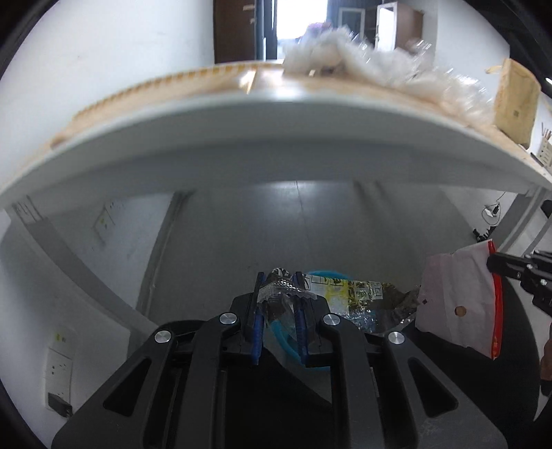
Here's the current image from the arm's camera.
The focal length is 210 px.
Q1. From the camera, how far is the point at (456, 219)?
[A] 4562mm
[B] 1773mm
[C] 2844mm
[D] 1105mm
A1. [D] 1105mm

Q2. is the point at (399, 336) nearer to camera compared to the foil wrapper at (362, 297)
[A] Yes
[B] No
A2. [A] Yes

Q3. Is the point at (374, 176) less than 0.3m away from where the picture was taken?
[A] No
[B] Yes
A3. [B] Yes

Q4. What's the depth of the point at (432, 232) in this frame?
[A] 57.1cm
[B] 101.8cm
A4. [B] 101.8cm

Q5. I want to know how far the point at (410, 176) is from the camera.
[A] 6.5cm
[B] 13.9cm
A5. [B] 13.9cm

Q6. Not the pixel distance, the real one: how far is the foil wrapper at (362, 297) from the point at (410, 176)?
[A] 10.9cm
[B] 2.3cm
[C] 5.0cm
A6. [A] 10.9cm

